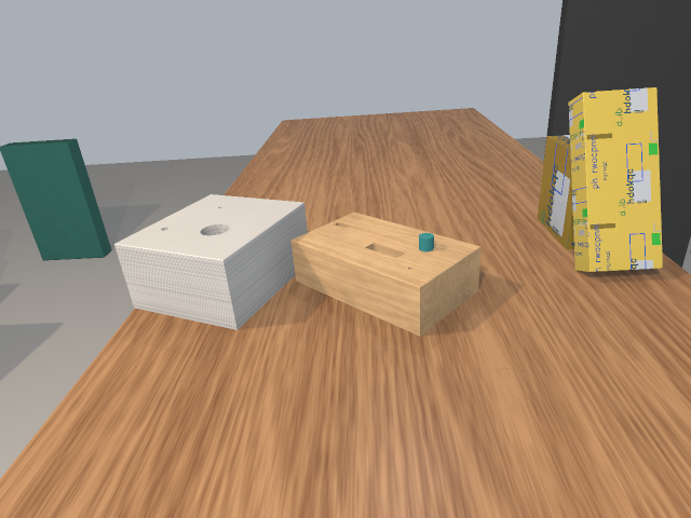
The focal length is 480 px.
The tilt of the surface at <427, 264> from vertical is 90°.
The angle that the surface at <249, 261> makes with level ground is 90°.
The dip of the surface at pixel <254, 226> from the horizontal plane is 0°.
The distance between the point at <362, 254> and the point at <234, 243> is 10.7 centimeters.
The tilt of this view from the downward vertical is 64°.
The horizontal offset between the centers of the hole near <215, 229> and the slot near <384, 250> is 15.0 centimeters.
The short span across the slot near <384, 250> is 1.2 centimeters.
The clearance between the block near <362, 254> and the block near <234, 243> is 0.7 centimeters.
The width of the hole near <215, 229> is 2.6 centimeters.
